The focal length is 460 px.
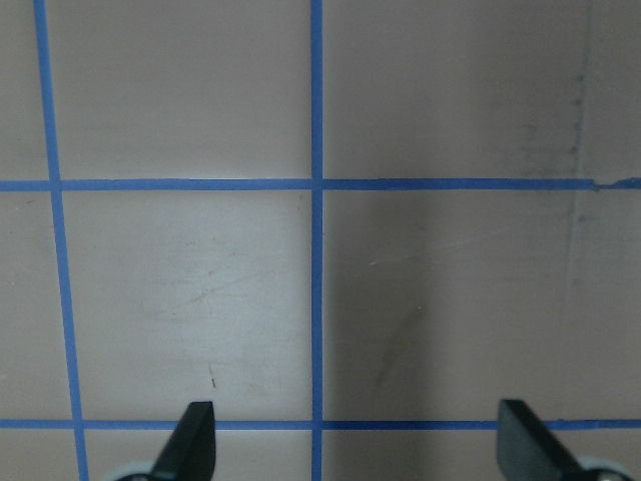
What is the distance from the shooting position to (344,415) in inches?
18.37

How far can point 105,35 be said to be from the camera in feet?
1.332

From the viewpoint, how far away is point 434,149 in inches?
16.55

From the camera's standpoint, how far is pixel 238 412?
1.532 feet

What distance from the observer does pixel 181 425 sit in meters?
0.128

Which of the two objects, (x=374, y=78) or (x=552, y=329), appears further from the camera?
(x=552, y=329)

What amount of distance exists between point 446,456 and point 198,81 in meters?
0.437

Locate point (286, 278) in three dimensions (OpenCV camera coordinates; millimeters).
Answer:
(-36, 36, 443)

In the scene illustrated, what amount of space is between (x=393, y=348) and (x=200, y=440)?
1.129ft

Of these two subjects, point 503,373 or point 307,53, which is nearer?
point 307,53

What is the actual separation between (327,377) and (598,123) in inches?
13.60

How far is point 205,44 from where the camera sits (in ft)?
1.334

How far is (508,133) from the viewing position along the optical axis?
417 mm

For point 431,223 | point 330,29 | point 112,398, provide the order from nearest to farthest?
1. point 330,29
2. point 431,223
3. point 112,398

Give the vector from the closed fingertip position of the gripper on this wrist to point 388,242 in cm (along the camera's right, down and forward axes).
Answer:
(4.8, -5.6, 27.5)

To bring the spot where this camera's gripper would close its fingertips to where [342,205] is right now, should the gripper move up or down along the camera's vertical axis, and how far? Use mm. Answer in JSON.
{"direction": "up", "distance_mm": 90}

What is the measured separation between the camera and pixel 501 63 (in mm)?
407

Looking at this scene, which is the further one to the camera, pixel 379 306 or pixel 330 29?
pixel 379 306

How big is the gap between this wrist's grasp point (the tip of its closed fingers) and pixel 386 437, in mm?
345

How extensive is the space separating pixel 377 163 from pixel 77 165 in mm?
275

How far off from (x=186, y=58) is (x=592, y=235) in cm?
40.4

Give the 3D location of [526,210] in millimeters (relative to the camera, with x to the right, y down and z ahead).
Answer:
(187, -27, 429)

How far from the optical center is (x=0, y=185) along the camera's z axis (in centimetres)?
42.9

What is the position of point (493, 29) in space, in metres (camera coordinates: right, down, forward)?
(0.146, -0.183, 0.402)

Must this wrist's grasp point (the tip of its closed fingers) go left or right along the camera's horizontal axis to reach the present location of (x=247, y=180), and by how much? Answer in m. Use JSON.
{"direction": "left", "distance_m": 0.083}

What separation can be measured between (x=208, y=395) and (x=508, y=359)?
11.77 inches

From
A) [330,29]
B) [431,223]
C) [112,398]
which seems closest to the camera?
[330,29]
